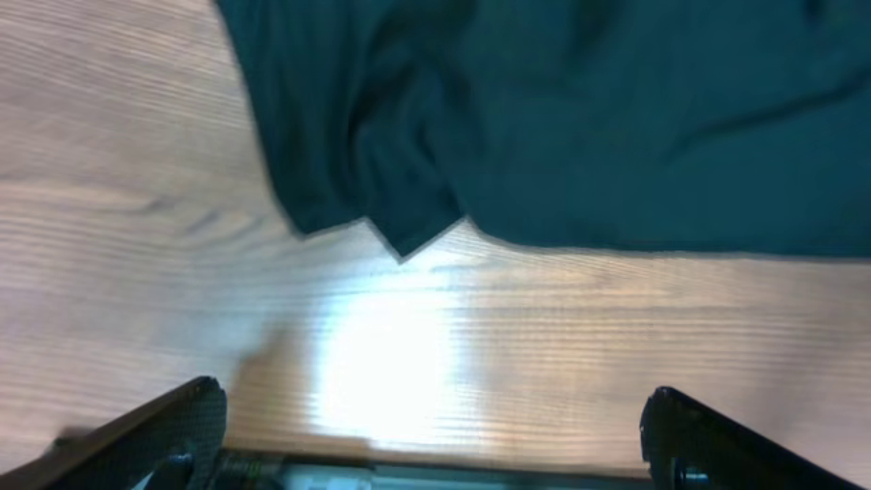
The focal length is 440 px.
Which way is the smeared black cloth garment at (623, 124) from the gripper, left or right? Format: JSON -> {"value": "right"}
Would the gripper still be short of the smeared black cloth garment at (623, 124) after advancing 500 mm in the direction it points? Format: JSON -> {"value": false}
